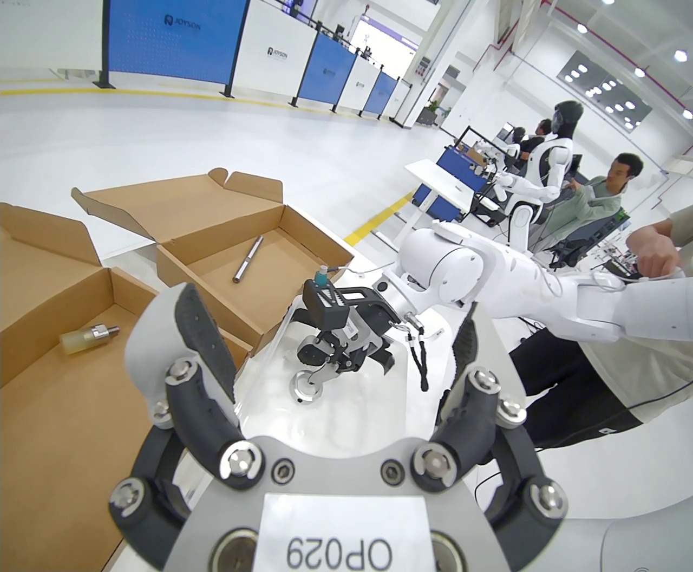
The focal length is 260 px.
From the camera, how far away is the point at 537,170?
1.70m

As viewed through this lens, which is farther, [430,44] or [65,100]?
[430,44]

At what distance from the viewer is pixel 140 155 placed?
5.445ft

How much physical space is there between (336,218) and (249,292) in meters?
1.93

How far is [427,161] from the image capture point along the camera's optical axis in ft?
7.54

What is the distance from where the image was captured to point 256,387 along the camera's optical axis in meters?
0.36

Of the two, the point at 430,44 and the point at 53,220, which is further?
the point at 430,44

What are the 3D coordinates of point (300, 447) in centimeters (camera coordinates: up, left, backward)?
(-20.5, 4.7, -33.7)

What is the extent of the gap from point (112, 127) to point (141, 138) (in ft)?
0.69

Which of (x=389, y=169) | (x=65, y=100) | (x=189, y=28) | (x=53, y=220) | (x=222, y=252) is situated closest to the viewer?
(x=53, y=220)

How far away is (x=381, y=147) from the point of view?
4683mm

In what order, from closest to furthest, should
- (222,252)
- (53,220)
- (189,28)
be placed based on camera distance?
(53,220)
(222,252)
(189,28)

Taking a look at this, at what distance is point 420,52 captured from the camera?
4813 millimetres

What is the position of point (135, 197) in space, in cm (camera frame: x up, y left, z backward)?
(18.4, 39.2, -48.7)

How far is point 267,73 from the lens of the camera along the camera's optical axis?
10.915ft

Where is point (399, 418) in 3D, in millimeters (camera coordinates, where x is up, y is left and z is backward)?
(-217, -108, -437)

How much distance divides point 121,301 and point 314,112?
5169mm

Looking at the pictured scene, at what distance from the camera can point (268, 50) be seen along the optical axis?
309.6 centimetres

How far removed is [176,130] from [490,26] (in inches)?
256.62

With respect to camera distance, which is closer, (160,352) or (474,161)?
(160,352)

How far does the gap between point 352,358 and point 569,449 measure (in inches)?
89.34

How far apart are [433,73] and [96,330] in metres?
6.73

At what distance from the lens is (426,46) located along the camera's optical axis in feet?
15.46
